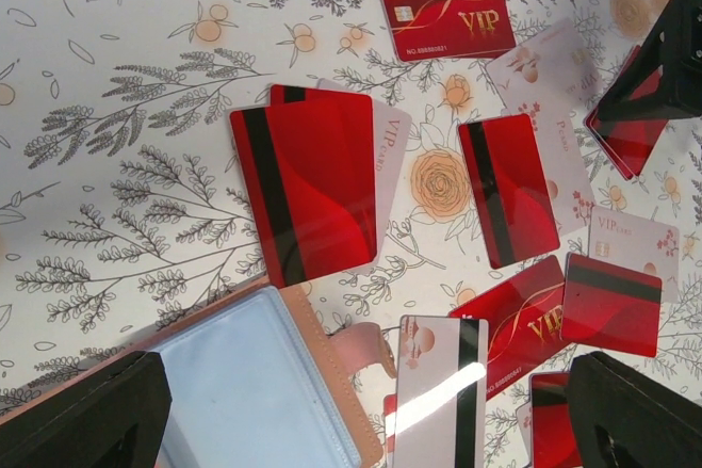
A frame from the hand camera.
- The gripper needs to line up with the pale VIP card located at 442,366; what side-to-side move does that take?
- Close to 0.040 metres right.
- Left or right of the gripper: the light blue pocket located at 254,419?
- Left, I think.
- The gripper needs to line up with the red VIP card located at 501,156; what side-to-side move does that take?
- For the red VIP card located at 501,156: 0.079 metres right.
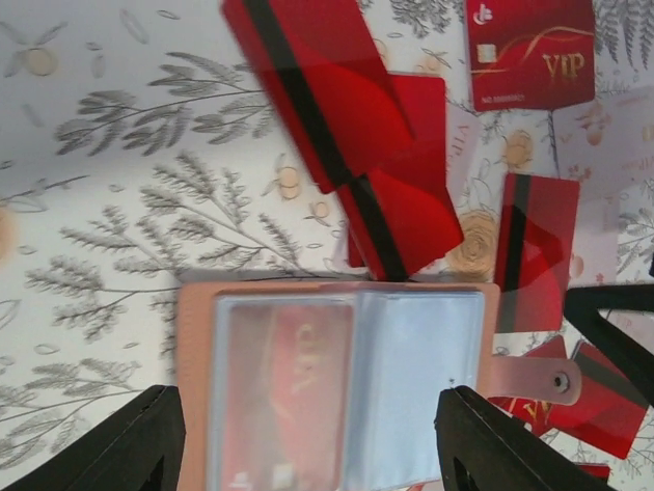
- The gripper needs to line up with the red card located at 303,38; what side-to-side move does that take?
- Close to 0.004 metres left.
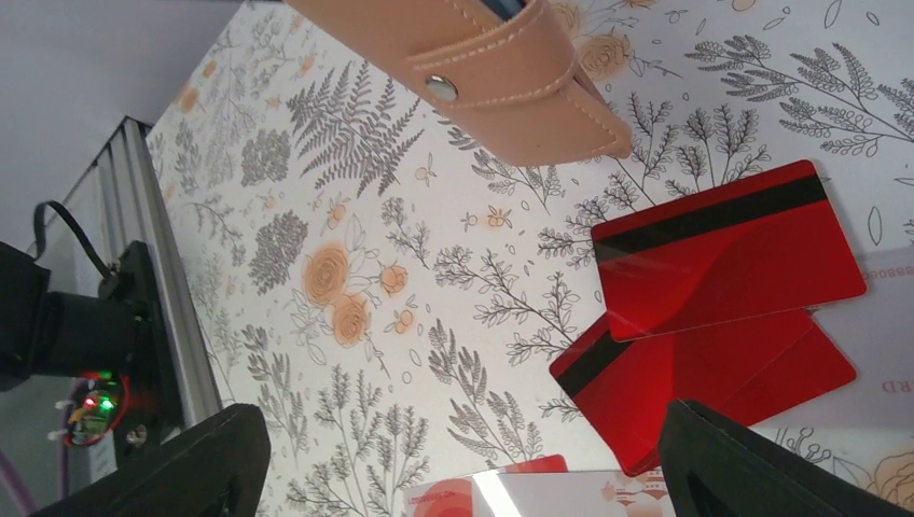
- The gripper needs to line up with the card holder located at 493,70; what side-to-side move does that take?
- Close to 0.005 metres right.
